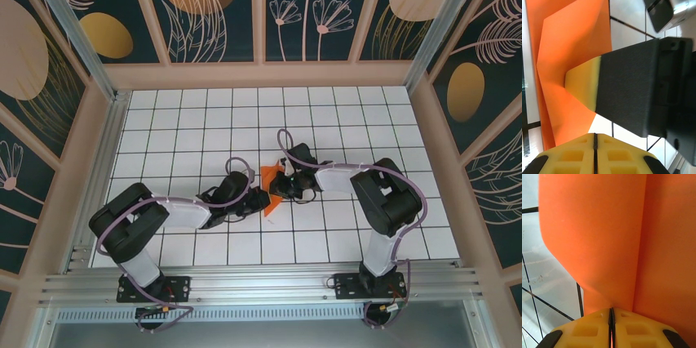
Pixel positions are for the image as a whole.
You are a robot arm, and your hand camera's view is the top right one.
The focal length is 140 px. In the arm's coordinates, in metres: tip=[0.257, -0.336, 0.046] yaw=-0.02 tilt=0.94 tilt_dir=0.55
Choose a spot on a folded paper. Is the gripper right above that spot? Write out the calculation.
Folded paper: pixel (572, 47)
Spot straight below the gripper: (562, 129)
Error right in the image ≈ 0.010 m
Error up in the image ≈ 0.068 m
Image right, in the arm's axes = (cos(yaw), sin(yaw)) = (cos(-0.02), sin(-0.02)) = (1.000, -0.020)
Image up, in the arm's axes = (-sin(yaw), cos(yaw)) = (0.020, 1.000)
Move = error right × image right + error up × image up = 0.010 × (1.000, -0.020) + 0.068 × (0.020, 1.000) = (0.011, 0.068) m
New position = tip + move = (0.257, -0.336) + (0.011, 0.068) = (0.268, -0.268) m
Length of the move = √(0.011² + 0.068²) = 0.069 m
Lined up (within 0.02 m)? 0.069 ≥ 0.02, so no
